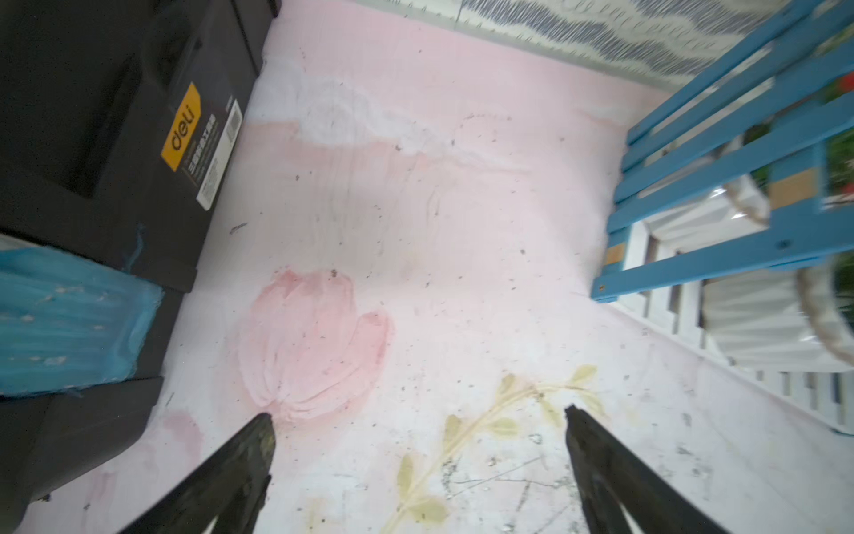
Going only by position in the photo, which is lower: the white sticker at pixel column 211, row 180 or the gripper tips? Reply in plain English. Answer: In the photo, the gripper tips appear lower than the white sticker at pixel column 211, row 180.
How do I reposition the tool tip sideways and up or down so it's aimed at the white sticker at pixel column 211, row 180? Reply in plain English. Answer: Move the gripper 15.2 cm left and 3.8 cm up.
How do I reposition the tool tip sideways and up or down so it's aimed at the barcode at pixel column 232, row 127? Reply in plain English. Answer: Move the gripper 14.8 cm left and 6.9 cm up.
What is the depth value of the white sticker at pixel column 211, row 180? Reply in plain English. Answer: Somewhere near 21.8 cm.
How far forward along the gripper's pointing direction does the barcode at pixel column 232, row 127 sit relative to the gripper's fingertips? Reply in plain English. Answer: 19.2 cm.
